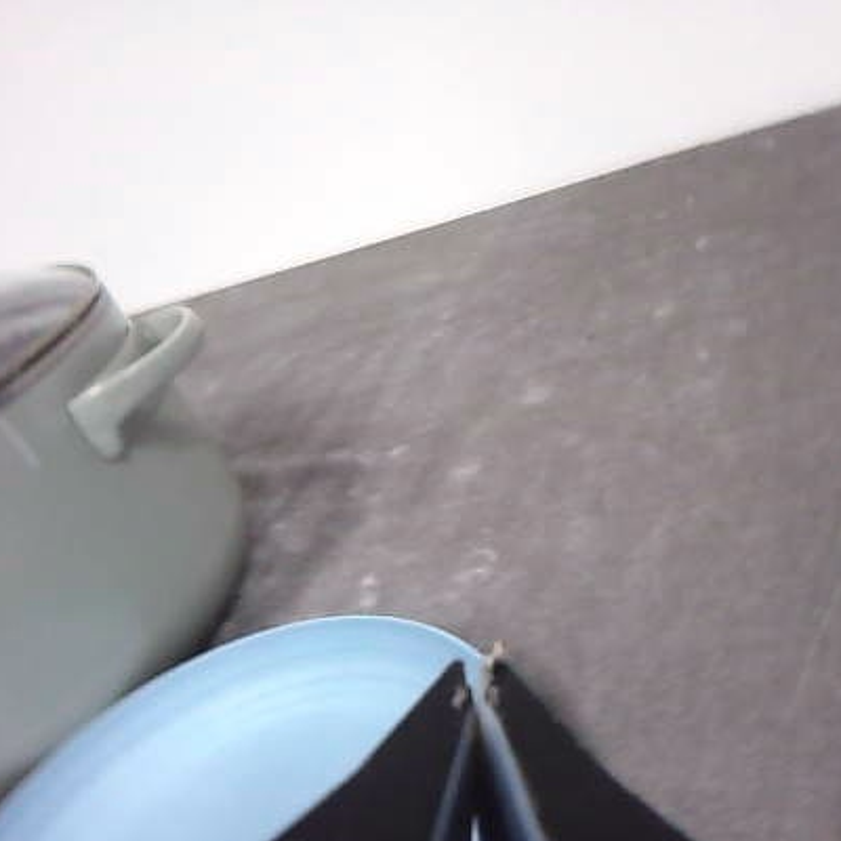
Distance the end effector must still advance to draw even with the plate @ 207,778 (cm)?
=> 15.5 centimeters.
Distance the end effector must still advance to draw even with the steamer @ 1,566 (cm)?
=> 16.8 centimeters.
What's the left-right and up-down distance between where the gripper is pointing and the plate @ 207,778 (cm)?
=> Left: 9.2 centimeters, down: 13.5 centimeters.
Side offset from my fingertips to the steamer @ 1,566 (cm)?
=> Left: 15.5 centimeters.
